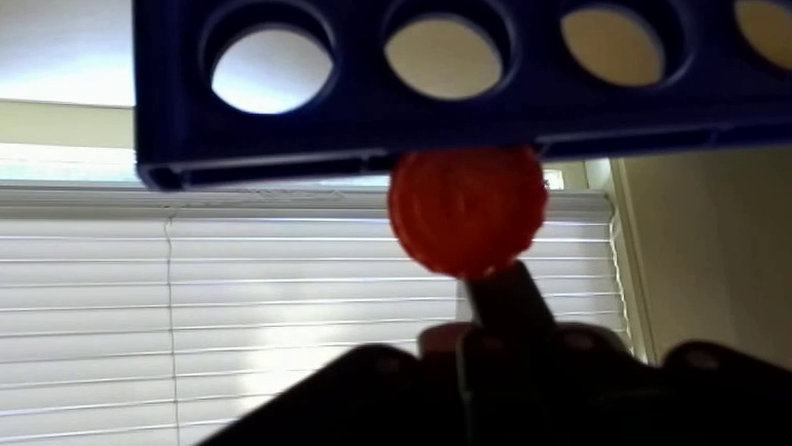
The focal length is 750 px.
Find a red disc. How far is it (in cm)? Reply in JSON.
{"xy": [468, 196], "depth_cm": 14.2}
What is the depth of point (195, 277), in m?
0.707
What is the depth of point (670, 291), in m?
0.799
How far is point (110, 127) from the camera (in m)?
0.728
